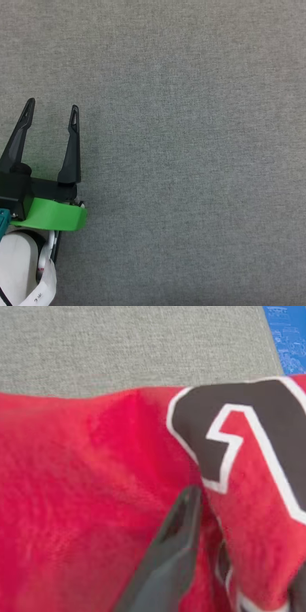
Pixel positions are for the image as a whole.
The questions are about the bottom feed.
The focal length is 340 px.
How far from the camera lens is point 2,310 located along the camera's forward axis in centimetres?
19.4

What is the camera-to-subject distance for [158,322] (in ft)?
0.693

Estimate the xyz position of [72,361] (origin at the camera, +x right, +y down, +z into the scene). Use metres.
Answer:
(-0.042, -0.052, 0.192)

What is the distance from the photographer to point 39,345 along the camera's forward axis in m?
0.191

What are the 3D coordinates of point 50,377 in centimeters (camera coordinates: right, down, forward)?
(-5.2, -4.2, 18.7)

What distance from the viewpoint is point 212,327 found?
0.220 m

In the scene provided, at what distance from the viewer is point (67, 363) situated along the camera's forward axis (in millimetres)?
191

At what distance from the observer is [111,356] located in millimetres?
197

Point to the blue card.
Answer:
[291,337]

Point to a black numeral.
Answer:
(289, 425)

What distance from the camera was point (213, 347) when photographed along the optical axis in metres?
0.215

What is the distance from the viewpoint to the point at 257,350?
22.3 centimetres
